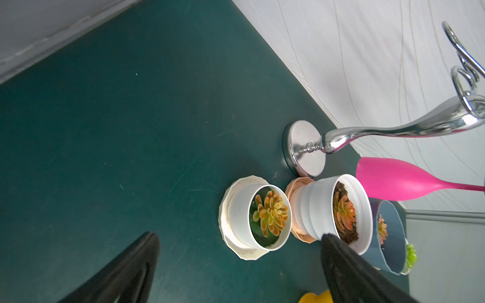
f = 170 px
L/R of the orange succulent at (271, 210) w.r.t. gripper: right
